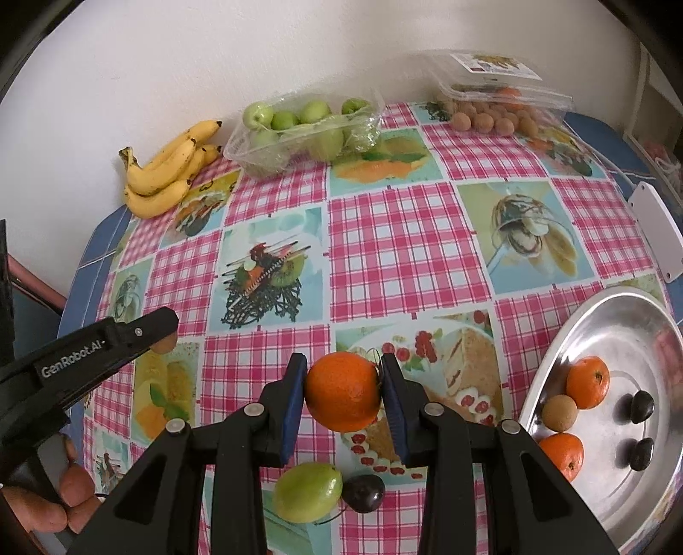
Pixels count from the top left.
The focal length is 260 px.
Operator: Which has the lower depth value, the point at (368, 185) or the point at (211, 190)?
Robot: the point at (368, 185)
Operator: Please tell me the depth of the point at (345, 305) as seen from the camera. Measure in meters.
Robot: around 0.201 meters
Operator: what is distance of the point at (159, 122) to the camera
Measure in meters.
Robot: around 0.299 meters
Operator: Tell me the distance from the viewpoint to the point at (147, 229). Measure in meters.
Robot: around 0.345 meters
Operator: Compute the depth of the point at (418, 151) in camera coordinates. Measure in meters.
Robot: around 0.255 meters
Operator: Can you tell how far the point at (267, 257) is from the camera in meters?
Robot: around 0.241 meters
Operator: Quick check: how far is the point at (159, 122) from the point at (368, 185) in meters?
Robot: around 0.393 meters
